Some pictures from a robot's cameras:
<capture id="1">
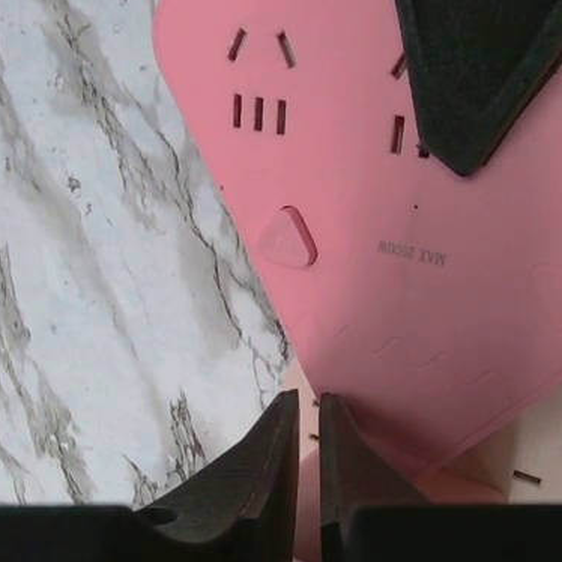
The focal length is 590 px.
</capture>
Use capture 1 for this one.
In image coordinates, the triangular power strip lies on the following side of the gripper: right.
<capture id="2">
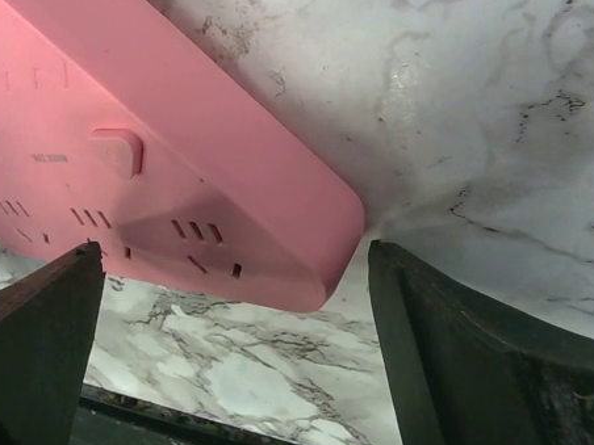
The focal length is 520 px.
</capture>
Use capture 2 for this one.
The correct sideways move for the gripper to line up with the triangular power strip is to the left.
